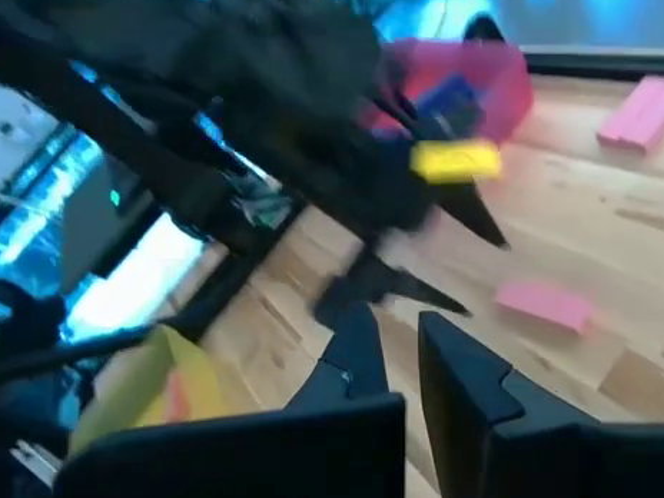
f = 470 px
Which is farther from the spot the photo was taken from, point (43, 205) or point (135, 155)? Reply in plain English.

When point (43, 205) and point (135, 155) are compared by camera distance, the farther is point (43, 205).

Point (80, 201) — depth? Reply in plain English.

In this image, the depth of point (80, 201) is roughly 1278 millimetres.

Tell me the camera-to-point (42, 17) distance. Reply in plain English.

The range from the camera to point (42, 17) is 317 millimetres.

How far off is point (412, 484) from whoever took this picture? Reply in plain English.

The camera sees point (412, 484) at a depth of 361 millimetres.

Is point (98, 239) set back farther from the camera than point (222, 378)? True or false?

True

